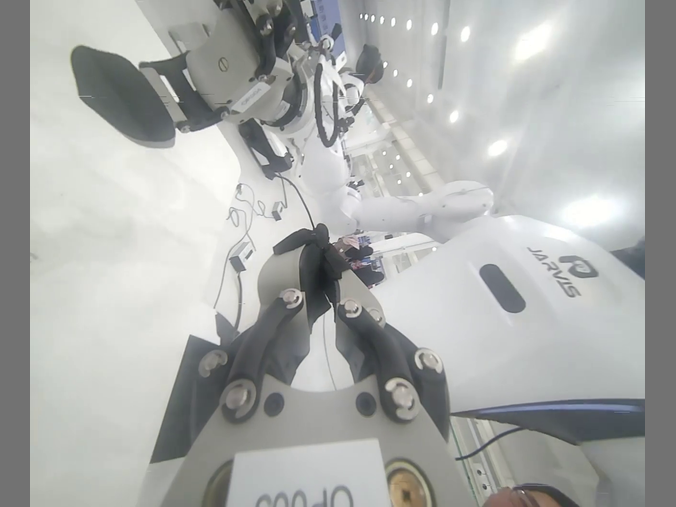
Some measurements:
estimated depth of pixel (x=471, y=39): 3.88 m.
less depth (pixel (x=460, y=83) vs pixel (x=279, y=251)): Pixel (x=279, y=251).
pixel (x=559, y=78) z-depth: 2.97 m.
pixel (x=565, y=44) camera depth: 2.80 m.
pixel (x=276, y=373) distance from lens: 0.08 m.
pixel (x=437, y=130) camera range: 5.42 m.
